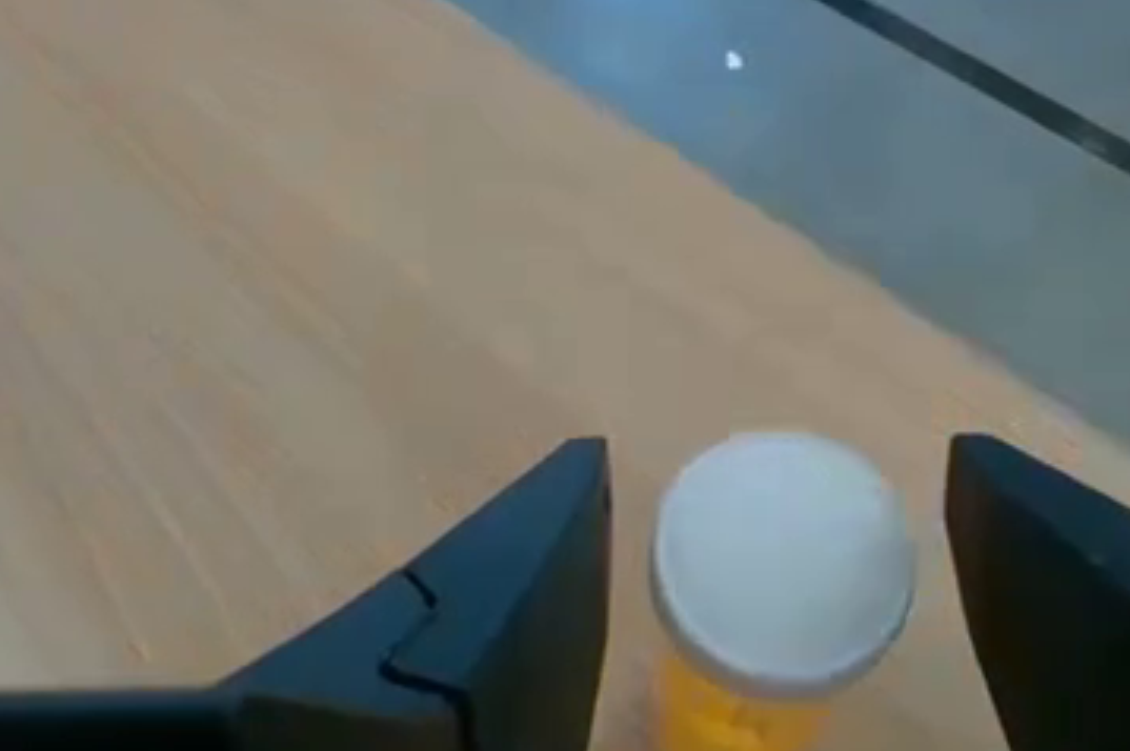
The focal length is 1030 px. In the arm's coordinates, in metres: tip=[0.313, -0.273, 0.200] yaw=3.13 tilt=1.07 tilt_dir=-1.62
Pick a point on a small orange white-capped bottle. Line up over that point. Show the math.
Small orange white-capped bottle: at (765, 610)
Going straight down, the gripper lands at: (800, 476)
Error right in the image ≈ -0.006 m
Error up in the image ≈ -0.019 m
Image right, in the arm's axes = (cos(yaw), sin(yaw)) = (cos(3.13), sin(3.13)) = (-1.000, 0.012)
Image up, in the arm's axes = (-sin(yaw), cos(yaw)) = (-0.012, -1.000)
Move = error right × image right + error up × image up = -0.006 × (-1.000, 0.012) + (-0.019) × (-0.012, -1.000) = (0.006, 0.019) m
New position = tip + move = (0.313, -0.273) + (0.006, 0.019) = (0.319, -0.254) m
Distance to move = √(0.006² + 0.019²) = 0.01992 m
Lined up already (within 0.02 m)? 0.01992 < 0.02, so yes
